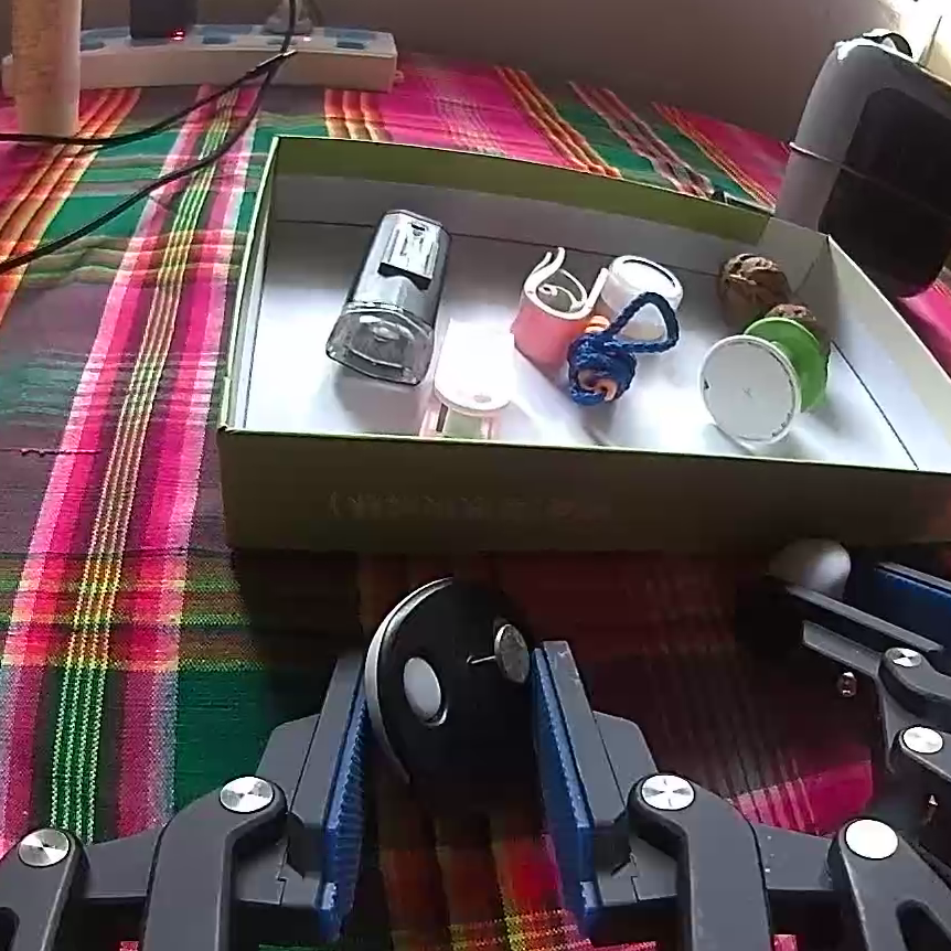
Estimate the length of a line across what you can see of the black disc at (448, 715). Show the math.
Actual size ≈ 3.9 cm
Endpoints: (443, 578), (452, 810)
Size in pixels = √((452 - 443)² + (810 - 578)²) = 232 px
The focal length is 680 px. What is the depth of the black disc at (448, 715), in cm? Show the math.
Depth = focal length × actual size / size in pixels = 680 × 3.9 / 232 = 11.4 cm
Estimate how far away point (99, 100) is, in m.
0.31
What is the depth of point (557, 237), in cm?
24.9
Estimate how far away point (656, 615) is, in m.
0.15
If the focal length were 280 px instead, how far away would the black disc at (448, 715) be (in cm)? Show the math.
Depth = focal length × actual size / size in pixels = 280 × 3.9 / 232 = 4.7 cm
